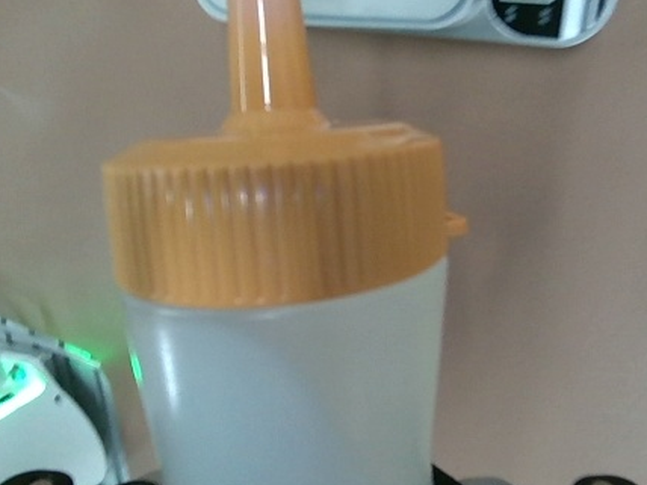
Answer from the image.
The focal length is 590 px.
(1) Give me the direct distance from the spot at 563,59 to the bottle located at 286,379.
(A) 56 cm (B) 36 cm (C) 23 cm (D) 87 cm
Solution: (C)
(2) Depth reading at the bottle located at 286,379?
(A) 9 cm (B) 32 cm (C) 16 cm
Solution: (A)
(3) What distance is the spot at 492,118 from the camera at?
(A) 28 cm (B) 80 cm (C) 47 cm
Solution: (A)
